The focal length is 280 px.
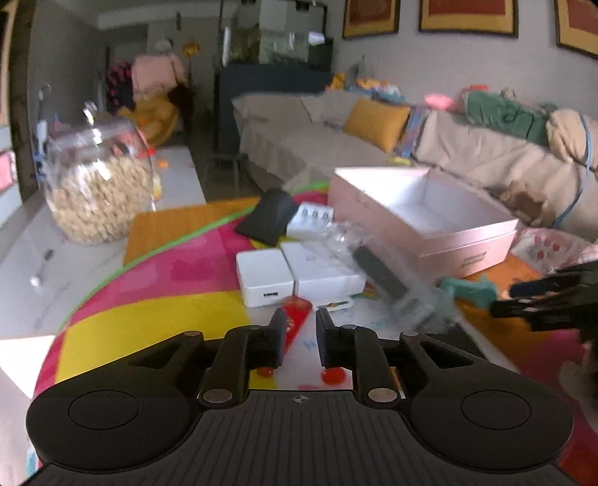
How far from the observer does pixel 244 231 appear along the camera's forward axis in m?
0.336

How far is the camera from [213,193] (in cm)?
172.8

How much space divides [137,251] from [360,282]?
263 millimetres

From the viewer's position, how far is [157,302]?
226 millimetres

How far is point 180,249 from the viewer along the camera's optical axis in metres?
0.304

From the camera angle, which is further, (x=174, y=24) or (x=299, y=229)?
(x=174, y=24)

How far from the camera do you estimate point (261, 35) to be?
1.910 metres

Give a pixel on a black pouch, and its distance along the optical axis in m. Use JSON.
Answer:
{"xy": [269, 217], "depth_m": 0.333}

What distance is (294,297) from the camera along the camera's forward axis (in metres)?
0.240

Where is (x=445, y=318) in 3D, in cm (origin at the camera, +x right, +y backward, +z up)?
(12.8, -21.5, -6.3)

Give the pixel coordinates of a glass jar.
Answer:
(97, 187)

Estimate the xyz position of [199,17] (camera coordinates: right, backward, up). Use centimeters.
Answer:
(-169.6, -329.9, 387.3)

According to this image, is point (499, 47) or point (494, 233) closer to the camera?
point (494, 233)

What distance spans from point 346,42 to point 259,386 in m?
2.523

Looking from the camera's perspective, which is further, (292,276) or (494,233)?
(494,233)

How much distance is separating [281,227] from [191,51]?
506.1 centimetres

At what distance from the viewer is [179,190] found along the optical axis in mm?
782

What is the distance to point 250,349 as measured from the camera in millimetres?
93
